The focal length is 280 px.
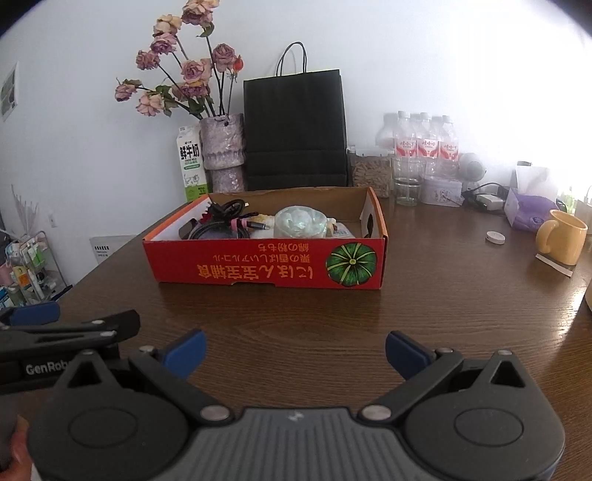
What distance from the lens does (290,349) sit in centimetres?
26.2

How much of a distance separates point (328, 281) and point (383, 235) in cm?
8.8

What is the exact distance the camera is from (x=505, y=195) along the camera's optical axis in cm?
59.5

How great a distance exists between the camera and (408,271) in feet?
1.190

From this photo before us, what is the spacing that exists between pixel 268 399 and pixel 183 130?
2.556ft

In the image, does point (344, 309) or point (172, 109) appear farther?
point (172, 109)

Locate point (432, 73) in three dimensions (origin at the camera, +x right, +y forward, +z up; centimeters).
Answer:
(37.0, 54.3, 52.9)

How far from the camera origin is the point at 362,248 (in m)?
0.303

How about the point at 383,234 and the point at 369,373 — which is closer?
the point at 369,373

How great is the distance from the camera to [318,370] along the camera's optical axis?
23.7cm

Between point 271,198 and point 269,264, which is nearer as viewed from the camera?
point 269,264

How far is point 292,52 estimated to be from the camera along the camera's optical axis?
596 mm

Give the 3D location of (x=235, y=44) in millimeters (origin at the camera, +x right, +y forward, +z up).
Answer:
(-180, 600, 656)

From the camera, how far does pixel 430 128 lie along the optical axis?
0.611m

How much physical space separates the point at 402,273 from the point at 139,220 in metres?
1.045

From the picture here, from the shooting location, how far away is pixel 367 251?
0.997 feet

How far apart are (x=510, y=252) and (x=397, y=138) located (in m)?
0.418

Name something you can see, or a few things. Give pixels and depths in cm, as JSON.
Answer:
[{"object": "black bag", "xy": [296, 130], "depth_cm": 62.2}]
